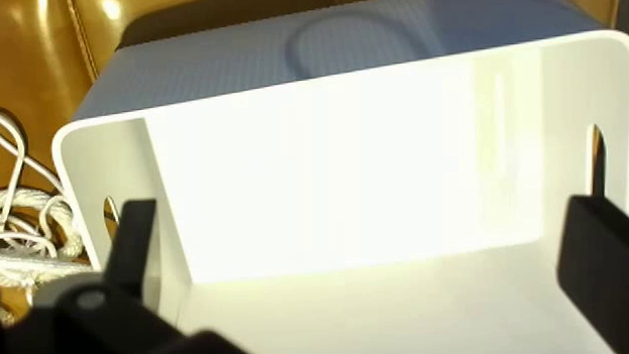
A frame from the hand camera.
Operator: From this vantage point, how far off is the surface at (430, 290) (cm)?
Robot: 70.7 cm.
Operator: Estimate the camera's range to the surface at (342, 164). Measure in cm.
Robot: 69.5 cm or so.
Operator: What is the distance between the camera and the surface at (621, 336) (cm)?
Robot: Roughly 14.5 cm.
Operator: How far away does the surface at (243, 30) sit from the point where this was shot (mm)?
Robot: 587 mm or so.
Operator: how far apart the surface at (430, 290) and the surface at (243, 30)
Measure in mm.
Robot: About 300 mm apart.
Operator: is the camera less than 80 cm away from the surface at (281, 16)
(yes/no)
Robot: Yes
